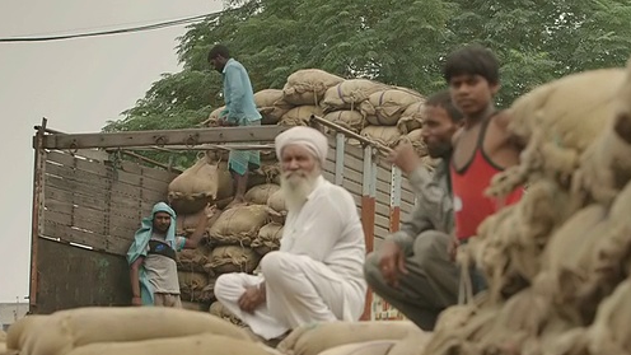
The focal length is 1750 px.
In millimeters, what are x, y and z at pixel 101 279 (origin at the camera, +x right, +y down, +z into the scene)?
(-1548, 735, 12581)

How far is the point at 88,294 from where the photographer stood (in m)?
12.4

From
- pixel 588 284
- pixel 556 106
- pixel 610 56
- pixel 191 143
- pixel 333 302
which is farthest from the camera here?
pixel 610 56

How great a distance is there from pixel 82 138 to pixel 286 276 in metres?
5.32

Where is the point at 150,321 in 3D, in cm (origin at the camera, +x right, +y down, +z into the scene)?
(-59, 51, 624)

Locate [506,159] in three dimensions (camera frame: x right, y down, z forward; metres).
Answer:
(0.60, -0.06, 5.50)

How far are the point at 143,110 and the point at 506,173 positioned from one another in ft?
82.8

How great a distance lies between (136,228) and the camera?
13.1 metres

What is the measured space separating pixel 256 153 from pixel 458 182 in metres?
7.33

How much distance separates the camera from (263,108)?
14.6m

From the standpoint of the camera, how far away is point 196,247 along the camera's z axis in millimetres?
12874

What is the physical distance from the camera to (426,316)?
635 centimetres

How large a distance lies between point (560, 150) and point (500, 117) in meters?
1.08

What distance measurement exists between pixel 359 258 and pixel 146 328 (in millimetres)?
1887

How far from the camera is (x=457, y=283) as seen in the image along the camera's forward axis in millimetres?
5918

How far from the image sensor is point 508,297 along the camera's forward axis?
4.67 meters

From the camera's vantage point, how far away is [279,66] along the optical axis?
89.2 ft

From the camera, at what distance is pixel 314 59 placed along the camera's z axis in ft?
87.3

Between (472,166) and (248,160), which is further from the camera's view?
(248,160)

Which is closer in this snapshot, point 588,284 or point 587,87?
point 588,284

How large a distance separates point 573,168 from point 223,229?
8381mm

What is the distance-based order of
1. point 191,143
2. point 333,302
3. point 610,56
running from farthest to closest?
point 610,56 > point 191,143 > point 333,302
